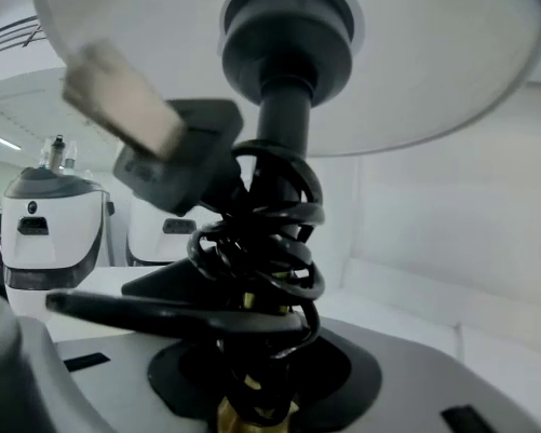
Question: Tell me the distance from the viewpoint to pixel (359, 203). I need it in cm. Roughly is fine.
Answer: approx. 38 cm

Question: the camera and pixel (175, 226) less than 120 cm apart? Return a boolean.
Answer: true

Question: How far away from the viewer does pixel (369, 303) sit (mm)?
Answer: approx. 286 mm

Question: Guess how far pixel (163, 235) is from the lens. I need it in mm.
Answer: approx. 699 mm

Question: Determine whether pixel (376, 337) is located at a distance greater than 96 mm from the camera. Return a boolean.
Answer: true

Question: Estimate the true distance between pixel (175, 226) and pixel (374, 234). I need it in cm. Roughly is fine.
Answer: approx. 81 cm

